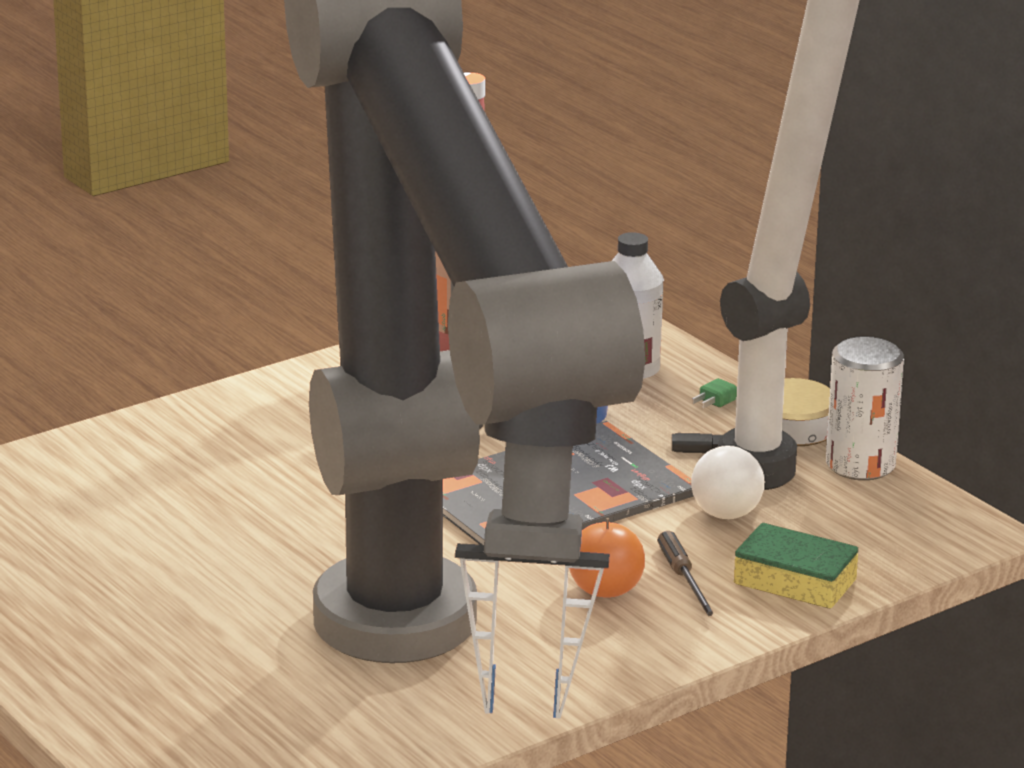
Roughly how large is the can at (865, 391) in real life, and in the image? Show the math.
Actual span: about 13.3 cm
Edge pixels: (860, 479), (869, 337)
Span in the image = sqrt((869 - 860)^2 + (479 - 337)^2) = 142 px
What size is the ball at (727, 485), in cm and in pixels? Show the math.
Actual span: about 6.5 cm
Edge pixels: (727, 446), (727, 518)
Span in the image = 518 - 446 = 72 px
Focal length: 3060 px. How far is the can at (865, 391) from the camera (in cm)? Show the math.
Distance from the camera = focal length * actual span / span in the image = 3060 * 13.3 / 142 = 286.6 cm
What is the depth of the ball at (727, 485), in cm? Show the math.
Distance from the camera = focal length * actual span / span in the image = 3060 * 6.5 / 72 = 276.2 cm
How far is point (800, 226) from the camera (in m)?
2.742
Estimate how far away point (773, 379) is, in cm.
282.7
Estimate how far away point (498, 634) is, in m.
2.629
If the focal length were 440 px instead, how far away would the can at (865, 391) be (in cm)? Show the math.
Distance from the camera = focal length * actual span / span in the image = 440 * 13.3 / 142 = 41.2 cm
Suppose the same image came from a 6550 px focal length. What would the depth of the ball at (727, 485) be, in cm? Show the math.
Distance from the camera = focal length * actual span / span in the image = 6550 * 6.5 / 72 = 591.3 cm
